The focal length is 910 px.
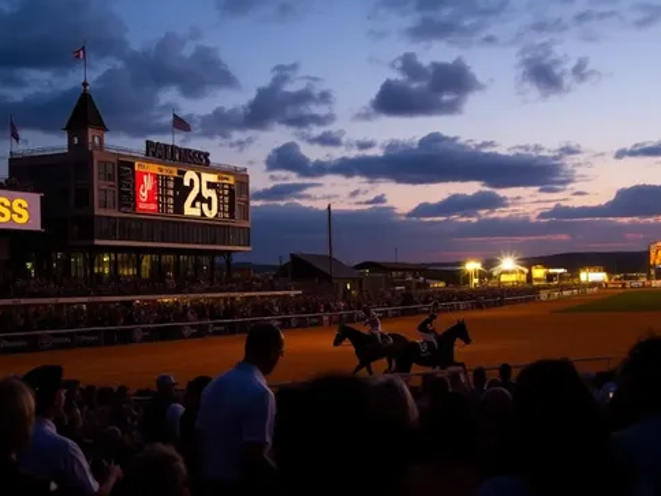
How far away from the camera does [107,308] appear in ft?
122

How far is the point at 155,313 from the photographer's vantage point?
3699cm

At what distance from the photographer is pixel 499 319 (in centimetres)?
4792

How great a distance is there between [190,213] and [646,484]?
206ft

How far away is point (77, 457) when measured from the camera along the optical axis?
4.39 m

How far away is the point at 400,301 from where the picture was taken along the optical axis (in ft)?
180

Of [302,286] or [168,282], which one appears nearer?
[168,282]

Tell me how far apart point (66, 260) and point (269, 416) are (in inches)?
2269

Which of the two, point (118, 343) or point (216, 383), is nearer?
point (216, 383)

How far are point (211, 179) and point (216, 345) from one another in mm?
35637

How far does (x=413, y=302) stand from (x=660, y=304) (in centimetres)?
1734

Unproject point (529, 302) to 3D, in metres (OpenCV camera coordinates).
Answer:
(16.03, 4.41, 73.32)

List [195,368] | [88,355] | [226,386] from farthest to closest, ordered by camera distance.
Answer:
[88,355]
[195,368]
[226,386]

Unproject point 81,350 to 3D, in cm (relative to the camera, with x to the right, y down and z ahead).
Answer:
(-851, 350, 3099)

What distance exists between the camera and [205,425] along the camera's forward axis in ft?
14.6

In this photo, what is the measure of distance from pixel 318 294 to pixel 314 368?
136 feet

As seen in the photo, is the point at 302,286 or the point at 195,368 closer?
the point at 195,368

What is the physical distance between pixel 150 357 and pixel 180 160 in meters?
37.7

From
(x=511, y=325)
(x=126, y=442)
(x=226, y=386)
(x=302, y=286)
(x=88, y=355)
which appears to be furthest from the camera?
(x=302, y=286)

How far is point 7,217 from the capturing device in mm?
44978

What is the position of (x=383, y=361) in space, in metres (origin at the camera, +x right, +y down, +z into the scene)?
(1.53, 3.30, 26.44)

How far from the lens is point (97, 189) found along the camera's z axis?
58.1 m

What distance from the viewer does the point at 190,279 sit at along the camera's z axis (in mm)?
62105
